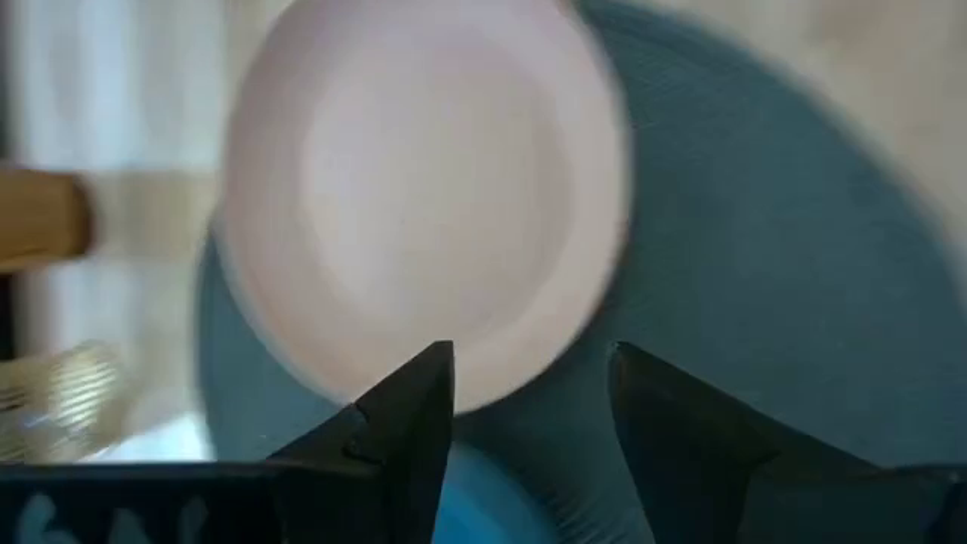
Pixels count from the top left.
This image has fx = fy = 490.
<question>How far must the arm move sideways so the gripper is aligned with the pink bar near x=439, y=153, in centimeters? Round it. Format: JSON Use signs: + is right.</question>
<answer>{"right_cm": null}</answer>
